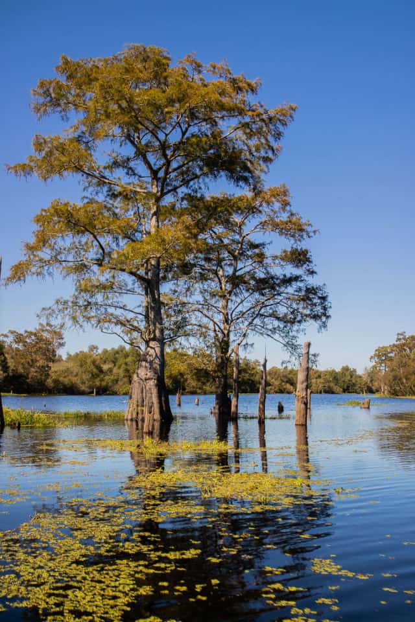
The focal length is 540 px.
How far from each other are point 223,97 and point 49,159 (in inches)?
336

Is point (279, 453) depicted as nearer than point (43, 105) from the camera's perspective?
Yes

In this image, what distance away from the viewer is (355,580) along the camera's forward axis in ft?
17.6

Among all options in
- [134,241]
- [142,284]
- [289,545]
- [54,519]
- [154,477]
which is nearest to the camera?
[289,545]

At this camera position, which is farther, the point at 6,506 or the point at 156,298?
the point at 156,298

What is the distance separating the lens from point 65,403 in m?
62.5

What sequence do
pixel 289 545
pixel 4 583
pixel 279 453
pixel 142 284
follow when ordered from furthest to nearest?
pixel 142 284, pixel 279 453, pixel 289 545, pixel 4 583

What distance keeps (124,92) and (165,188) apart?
6.79 m

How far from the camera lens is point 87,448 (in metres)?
17.4

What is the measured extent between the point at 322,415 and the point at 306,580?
131 feet

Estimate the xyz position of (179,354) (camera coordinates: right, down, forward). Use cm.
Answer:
(-177, 275, 3378)

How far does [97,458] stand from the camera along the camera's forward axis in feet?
48.9

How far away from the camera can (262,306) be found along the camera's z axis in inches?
1326

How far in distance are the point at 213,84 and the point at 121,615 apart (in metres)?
23.4

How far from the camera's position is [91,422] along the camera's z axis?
104 ft

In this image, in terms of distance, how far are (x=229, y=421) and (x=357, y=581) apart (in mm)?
28425

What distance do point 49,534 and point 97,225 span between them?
60.7 feet

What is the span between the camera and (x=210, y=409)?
166 ft

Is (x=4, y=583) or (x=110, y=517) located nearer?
(x=4, y=583)

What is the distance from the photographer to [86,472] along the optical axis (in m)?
12.3

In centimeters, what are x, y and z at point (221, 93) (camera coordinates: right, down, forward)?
(65, -1007, 2488)

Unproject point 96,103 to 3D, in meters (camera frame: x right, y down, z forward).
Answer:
(-4.75, -8.85, 22.94)

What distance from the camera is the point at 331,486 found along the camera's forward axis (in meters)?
10.3
